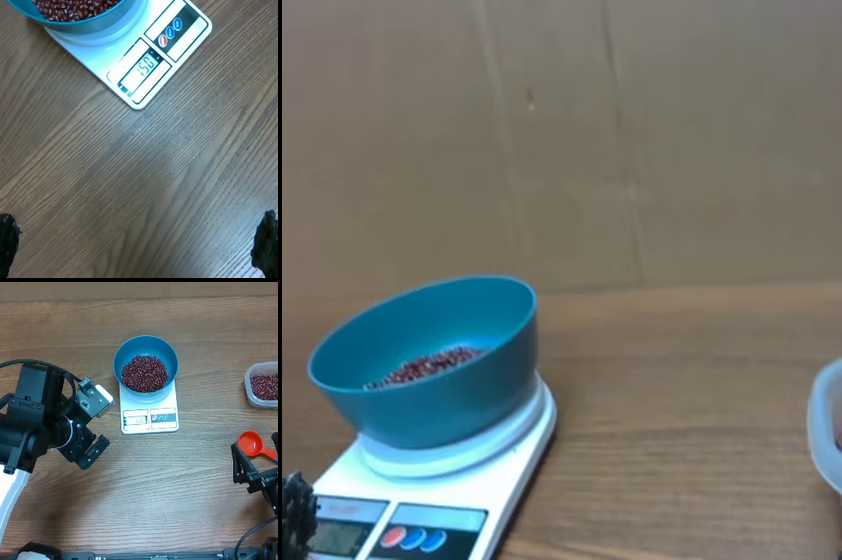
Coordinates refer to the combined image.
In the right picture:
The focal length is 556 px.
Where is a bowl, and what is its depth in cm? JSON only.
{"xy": [457, 402], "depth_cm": 35.3}
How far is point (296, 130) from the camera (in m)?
0.726
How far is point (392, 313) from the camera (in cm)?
46.9
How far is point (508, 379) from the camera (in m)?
0.372
